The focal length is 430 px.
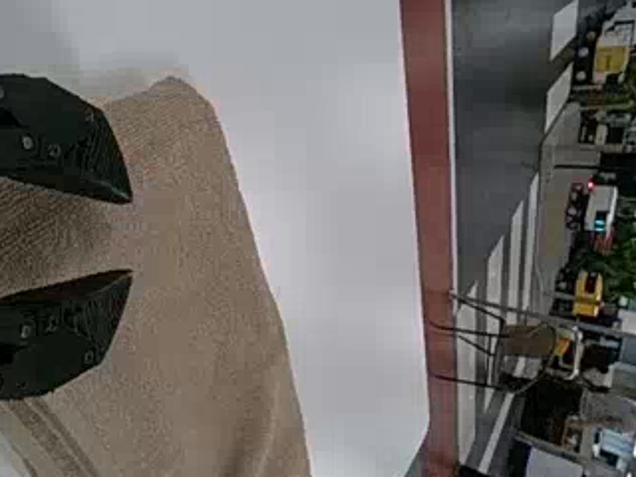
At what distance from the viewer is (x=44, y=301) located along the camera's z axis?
132mm

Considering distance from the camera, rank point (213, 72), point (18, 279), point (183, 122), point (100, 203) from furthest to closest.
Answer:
1. point (213, 72)
2. point (183, 122)
3. point (100, 203)
4. point (18, 279)

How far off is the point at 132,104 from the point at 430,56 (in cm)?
276.2

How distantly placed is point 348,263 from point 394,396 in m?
0.270

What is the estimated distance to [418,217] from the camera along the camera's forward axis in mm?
2844

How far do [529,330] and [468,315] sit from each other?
27.21 inches

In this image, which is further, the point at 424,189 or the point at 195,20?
the point at 424,189

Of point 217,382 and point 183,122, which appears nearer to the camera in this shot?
point 183,122

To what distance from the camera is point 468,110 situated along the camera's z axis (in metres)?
3.286

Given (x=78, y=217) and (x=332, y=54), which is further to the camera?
(x=332, y=54)

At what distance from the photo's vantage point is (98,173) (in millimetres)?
151

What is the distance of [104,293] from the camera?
0.504 feet

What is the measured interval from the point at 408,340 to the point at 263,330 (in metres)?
0.381

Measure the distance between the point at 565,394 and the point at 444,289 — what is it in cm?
585.8

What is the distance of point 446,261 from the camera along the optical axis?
10.986 feet

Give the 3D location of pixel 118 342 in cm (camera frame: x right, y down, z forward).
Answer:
(-10.5, 5.5, 21.7)

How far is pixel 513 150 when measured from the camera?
15.074 ft

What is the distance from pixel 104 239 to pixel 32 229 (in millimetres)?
34

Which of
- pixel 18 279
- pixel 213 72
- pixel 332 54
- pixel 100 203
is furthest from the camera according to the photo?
pixel 332 54

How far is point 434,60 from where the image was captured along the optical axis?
8.923 ft

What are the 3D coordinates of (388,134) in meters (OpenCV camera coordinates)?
(0.079, -0.119, 0.500)

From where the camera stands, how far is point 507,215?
15.513 ft

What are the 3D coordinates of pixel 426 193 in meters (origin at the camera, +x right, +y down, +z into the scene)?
(0.700, -0.293, 2.887)
